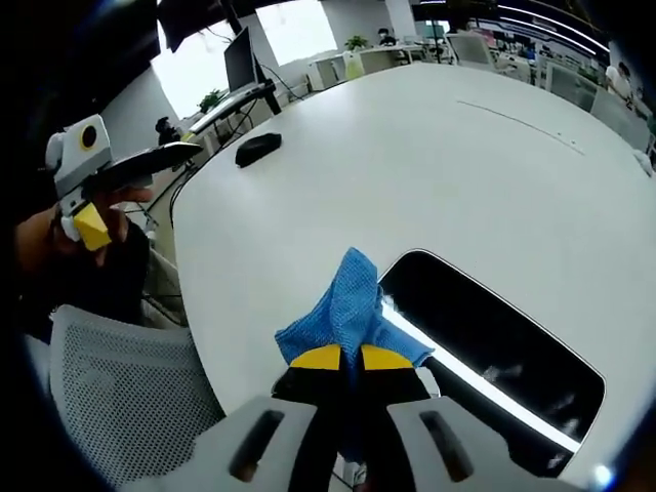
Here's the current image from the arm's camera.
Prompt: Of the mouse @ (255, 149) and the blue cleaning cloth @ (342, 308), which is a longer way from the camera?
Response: mouse

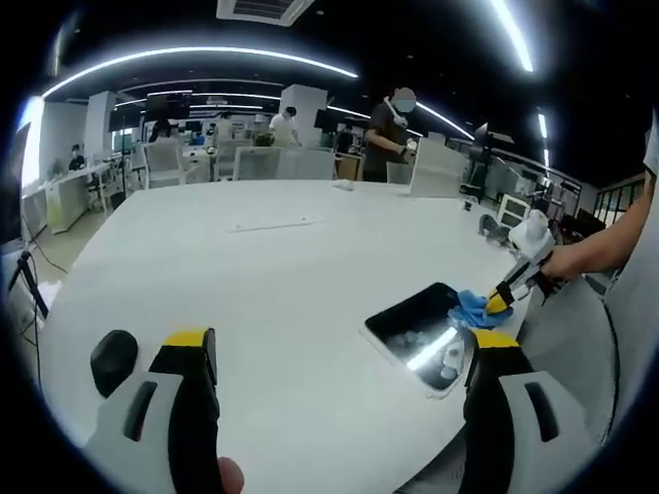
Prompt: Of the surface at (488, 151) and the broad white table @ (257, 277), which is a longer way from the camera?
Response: surface at (488, 151)

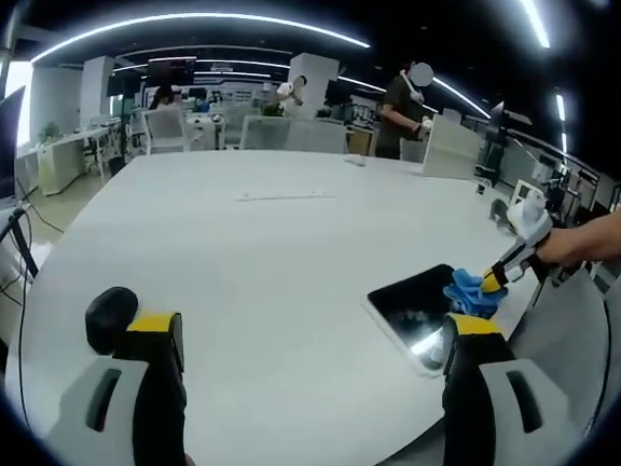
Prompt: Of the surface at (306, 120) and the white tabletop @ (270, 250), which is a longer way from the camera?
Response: surface at (306, 120)

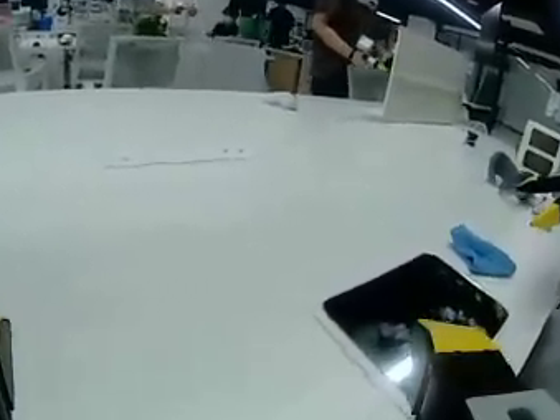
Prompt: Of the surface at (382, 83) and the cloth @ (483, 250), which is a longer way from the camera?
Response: surface at (382, 83)

